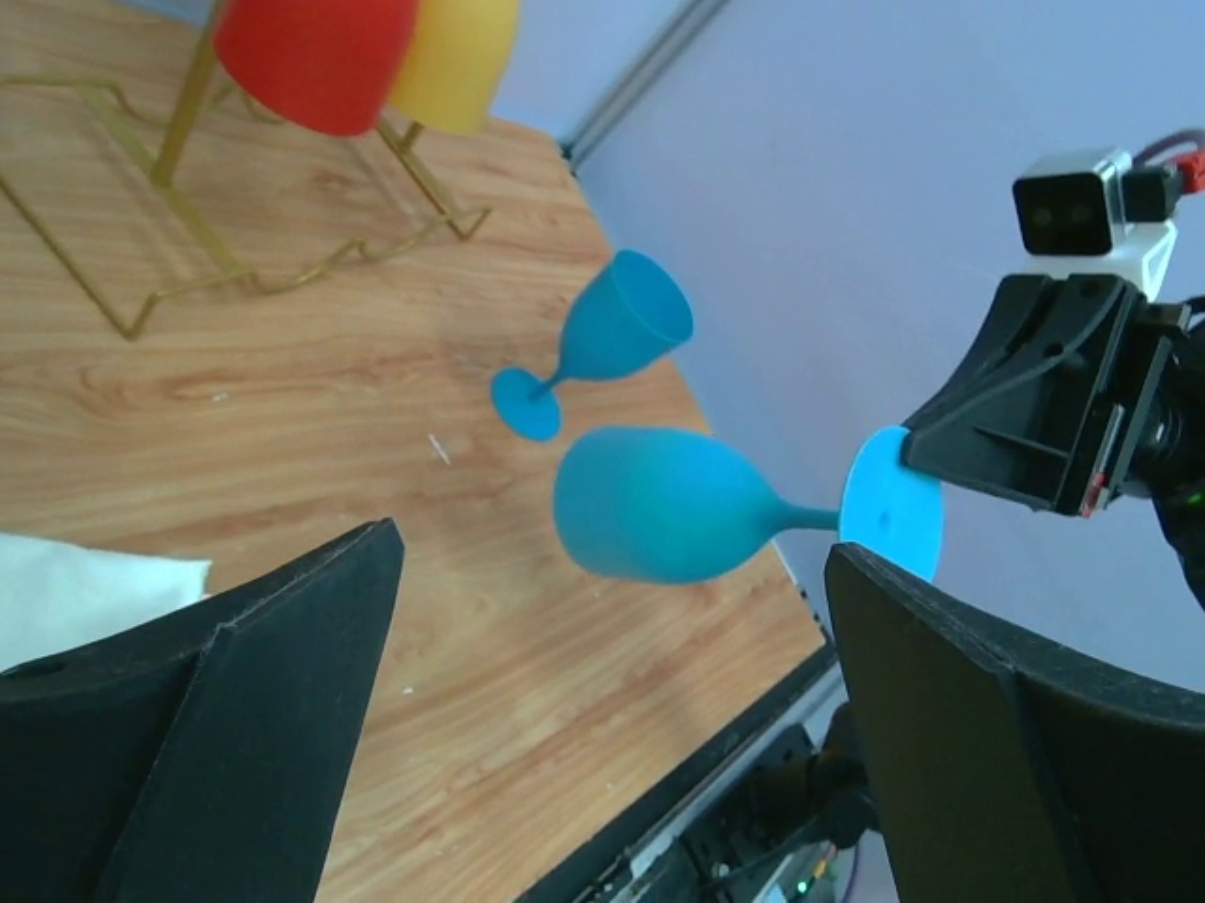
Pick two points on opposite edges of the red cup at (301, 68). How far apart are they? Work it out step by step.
Actual span ~ 8.0 cm
Edge pixels: (226, 68), (398, 68)
Span in the image = 398 - 226 = 172 px
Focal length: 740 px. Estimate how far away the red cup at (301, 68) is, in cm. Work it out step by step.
Distance from the camera = focal length * actual span / span in the image = 740 * 8.0 / 172 = 34.4 cm
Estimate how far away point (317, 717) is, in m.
0.111
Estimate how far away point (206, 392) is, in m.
0.454
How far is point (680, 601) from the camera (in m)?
0.664
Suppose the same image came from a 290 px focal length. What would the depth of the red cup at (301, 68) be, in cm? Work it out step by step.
Distance from the camera = focal length * actual span / span in the image = 290 * 8.0 / 172 = 13.5 cm
